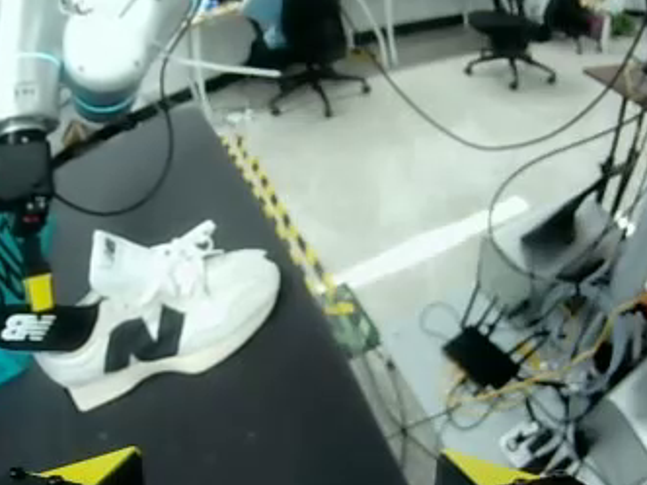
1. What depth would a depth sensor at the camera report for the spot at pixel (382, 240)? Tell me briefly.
Estimated at 1.613 m.
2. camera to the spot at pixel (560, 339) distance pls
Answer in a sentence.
It's roughly 1.000 m from the lens.
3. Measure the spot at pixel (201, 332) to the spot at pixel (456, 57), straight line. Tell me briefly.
Somewhere around 3.307 m.
